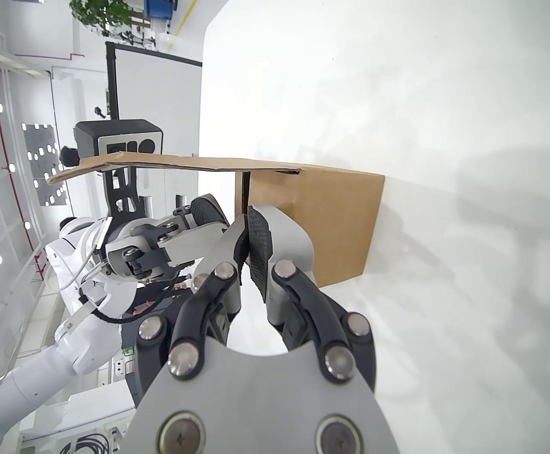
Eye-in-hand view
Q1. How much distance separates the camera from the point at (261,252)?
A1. 10.7 cm

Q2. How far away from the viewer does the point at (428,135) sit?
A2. 11.9 cm

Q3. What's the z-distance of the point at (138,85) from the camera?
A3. 65.5 cm

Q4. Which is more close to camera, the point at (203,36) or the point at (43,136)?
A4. The point at (203,36)

